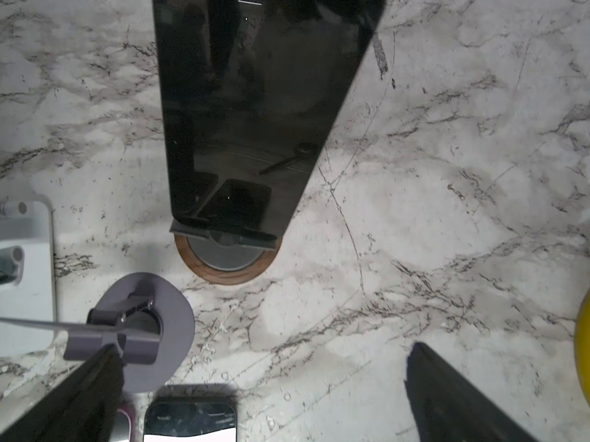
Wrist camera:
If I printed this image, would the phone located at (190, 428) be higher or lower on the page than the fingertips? The phone located at (190, 428) is lower in the image.
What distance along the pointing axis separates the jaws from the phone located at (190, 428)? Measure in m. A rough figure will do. Approx. 0.07 m.
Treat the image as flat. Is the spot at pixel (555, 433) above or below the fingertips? The spot at pixel (555, 433) appears below the fingertips in the image.
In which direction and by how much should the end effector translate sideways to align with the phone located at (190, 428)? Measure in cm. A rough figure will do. Estimate: 6 cm left.
